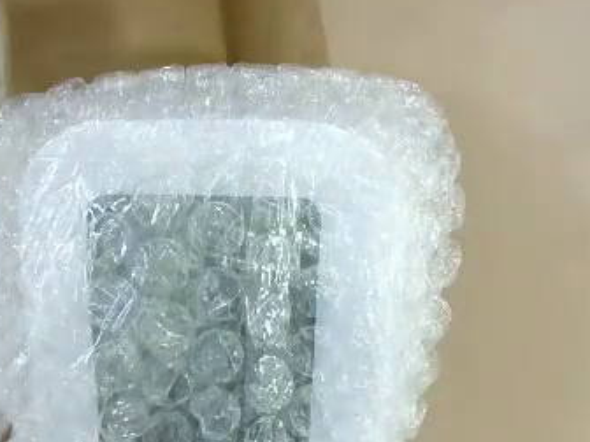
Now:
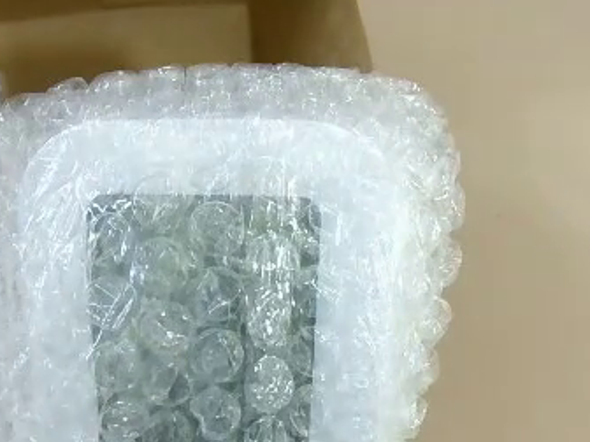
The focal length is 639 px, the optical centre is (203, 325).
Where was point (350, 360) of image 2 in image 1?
moved
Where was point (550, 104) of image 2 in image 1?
[502, 16]
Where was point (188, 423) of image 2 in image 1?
moved
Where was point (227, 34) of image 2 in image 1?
out of view
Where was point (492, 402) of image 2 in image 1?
[449, 289]
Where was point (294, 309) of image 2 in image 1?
moved
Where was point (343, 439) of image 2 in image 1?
moved
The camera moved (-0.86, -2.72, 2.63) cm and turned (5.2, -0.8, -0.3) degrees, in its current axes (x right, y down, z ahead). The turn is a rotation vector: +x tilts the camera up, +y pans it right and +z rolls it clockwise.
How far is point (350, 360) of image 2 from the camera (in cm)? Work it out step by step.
In image 1: it moved, so can't triangulate
Depth ≈ 10.2 cm
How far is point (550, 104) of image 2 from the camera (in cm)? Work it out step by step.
In image 1: (502, 16)
Lens distortion: too large to triangulate
Depth ≈ 27.0 cm
